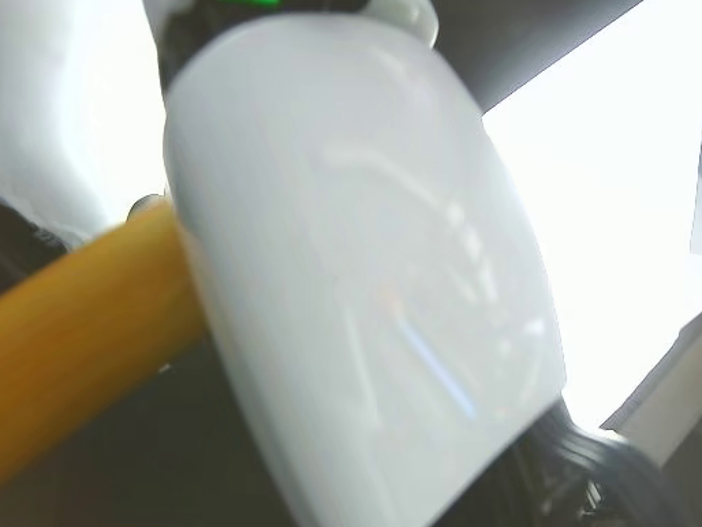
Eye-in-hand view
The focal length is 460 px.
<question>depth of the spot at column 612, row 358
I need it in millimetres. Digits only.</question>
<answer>574</answer>
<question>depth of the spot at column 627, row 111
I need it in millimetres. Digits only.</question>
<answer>399</answer>
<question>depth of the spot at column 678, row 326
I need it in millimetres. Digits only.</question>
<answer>628</answer>
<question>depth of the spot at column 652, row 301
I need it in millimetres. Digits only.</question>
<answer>565</answer>
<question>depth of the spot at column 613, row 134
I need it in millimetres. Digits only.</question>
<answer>405</answer>
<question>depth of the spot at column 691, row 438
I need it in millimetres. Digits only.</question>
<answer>1651</answer>
